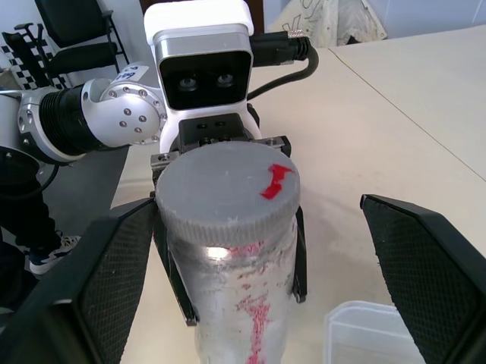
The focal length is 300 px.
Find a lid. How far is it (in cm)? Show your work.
Location: (228, 193)
Opposite edges: (156, 194), (299, 194)
Size in pixels = 299 - 156 = 143 px
Real size: about 4.3 cm
Depth = focal length * real size / size in pixels = 300 * 4.3 / 143 = 9.0 cm
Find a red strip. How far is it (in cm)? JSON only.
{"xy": [279, 171], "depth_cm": 9.5}
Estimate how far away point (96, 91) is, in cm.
24.0
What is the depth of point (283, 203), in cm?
8.3
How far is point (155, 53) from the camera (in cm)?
12.4
